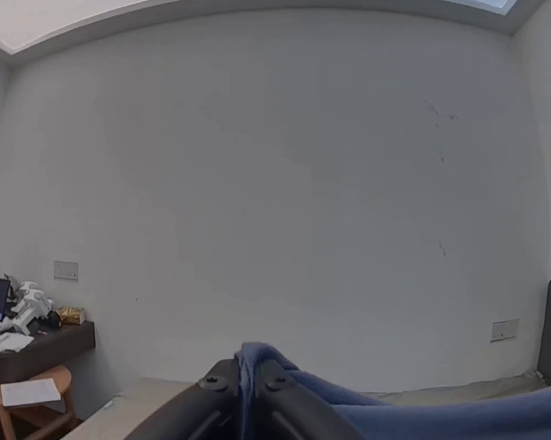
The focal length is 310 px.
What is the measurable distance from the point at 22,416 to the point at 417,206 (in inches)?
79.01

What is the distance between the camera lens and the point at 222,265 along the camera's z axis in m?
1.29

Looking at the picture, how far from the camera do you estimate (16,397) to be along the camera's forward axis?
0.67m

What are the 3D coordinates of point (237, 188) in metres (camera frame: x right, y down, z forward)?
(-0.161, -0.136, 1.312)

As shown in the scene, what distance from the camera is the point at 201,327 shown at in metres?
1.28

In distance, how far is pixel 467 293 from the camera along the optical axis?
1.21 m

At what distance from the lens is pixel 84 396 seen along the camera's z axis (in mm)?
1291

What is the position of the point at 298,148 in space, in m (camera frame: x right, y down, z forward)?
(0.102, -0.309, 1.308)

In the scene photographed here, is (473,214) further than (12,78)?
No

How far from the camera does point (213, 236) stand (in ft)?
4.28

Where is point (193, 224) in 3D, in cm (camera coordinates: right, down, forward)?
(-35.9, 1.8, 131.3)

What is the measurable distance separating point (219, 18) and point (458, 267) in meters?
1.69

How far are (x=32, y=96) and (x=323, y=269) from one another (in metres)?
1.99

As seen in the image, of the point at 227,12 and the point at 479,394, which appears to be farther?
the point at 227,12

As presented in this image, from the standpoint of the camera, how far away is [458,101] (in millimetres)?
1278

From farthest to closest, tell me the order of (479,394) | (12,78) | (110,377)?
(12,78)
(110,377)
(479,394)

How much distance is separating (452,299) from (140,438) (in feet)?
4.76

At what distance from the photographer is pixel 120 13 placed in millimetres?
1279

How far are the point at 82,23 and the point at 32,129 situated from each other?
705 millimetres

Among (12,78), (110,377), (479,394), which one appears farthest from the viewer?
(12,78)

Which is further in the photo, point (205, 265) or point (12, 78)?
point (12, 78)

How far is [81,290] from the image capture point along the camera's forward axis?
52.25 inches

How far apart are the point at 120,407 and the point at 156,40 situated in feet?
5.84
